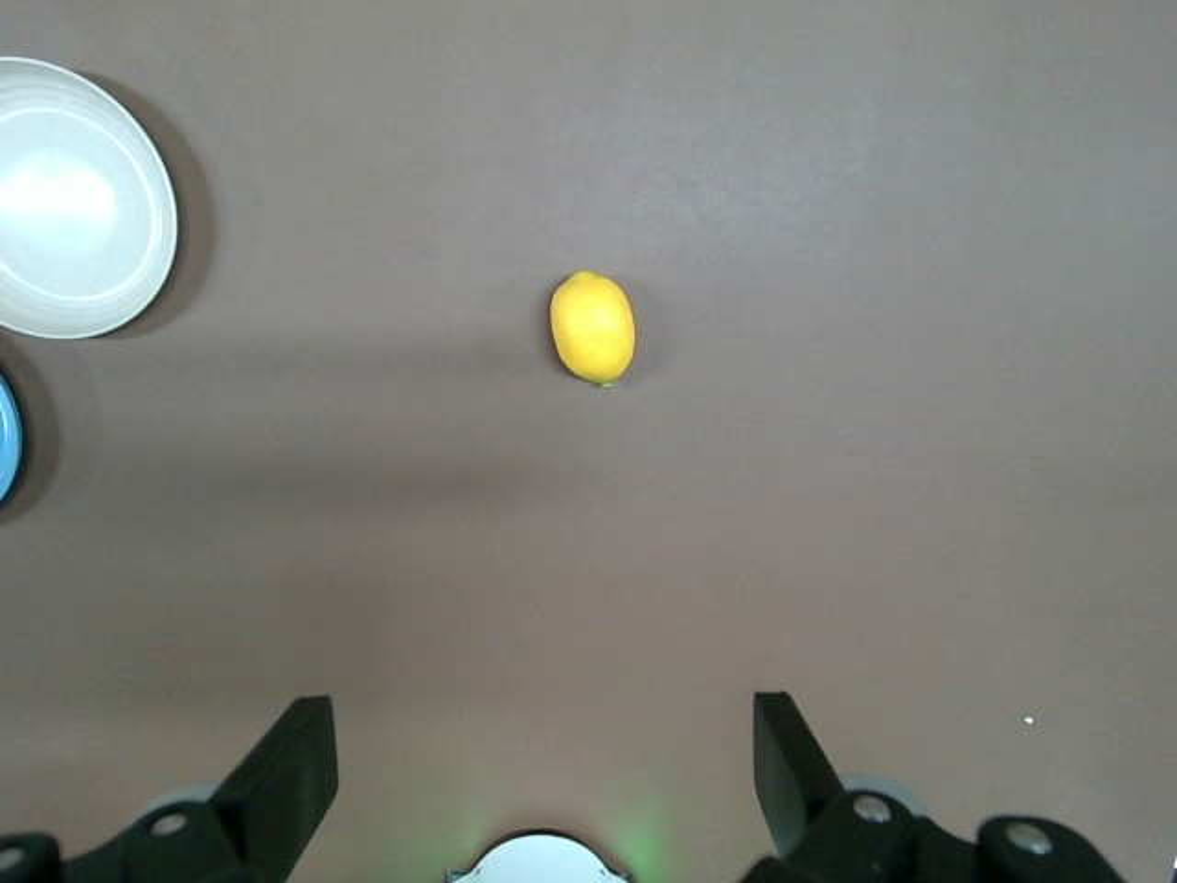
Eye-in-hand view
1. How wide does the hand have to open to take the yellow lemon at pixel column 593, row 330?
For the yellow lemon at pixel column 593, row 330, the width is 0.07 meters.
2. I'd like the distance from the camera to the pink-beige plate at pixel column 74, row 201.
The depth of the pink-beige plate at pixel column 74, row 201 is 0.55 meters.
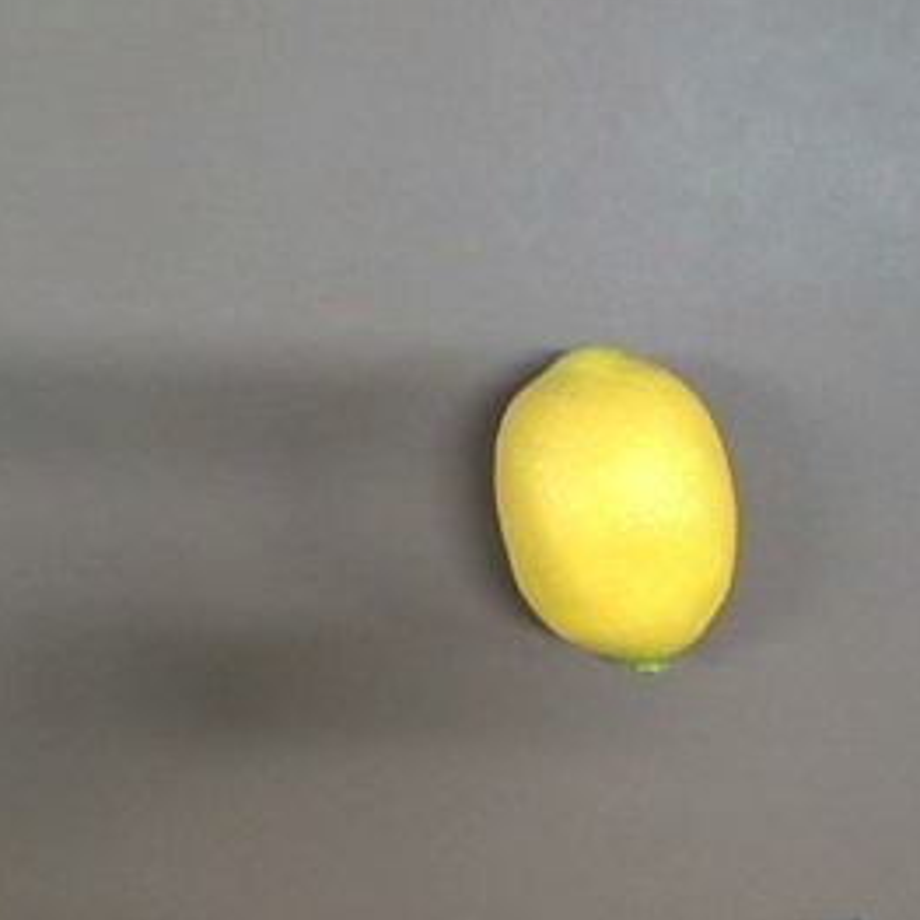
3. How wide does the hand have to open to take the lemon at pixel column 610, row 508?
For the lemon at pixel column 610, row 508, the width is 0.06 meters.
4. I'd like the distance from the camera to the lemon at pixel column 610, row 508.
The depth of the lemon at pixel column 610, row 508 is 0.35 meters.
